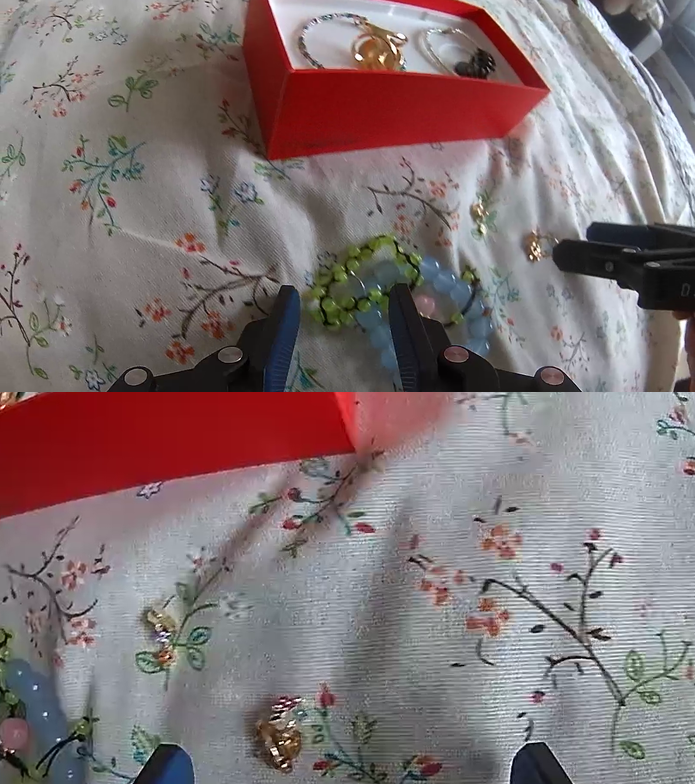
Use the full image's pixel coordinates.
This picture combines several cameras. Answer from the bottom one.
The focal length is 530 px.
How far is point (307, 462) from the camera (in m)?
0.158
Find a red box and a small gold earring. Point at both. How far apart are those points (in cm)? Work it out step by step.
Red box: pixel (132, 421), depth ~ 13.3 cm
Small gold earring: pixel (280, 732), depth ~ 14.0 cm
Gap across the image ~ 9.7 cm
Depth gap = 14.0 - 13.3 = 0.7 cm
Distance = sqrt(gap across the image**2 + depth gap**2) = sqrt(9.7**2 + 0.7**2) = 9.7 cm
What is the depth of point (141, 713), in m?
0.150
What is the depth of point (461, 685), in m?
0.131
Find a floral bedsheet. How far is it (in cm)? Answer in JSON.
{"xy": [629, 421], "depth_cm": 13.6}
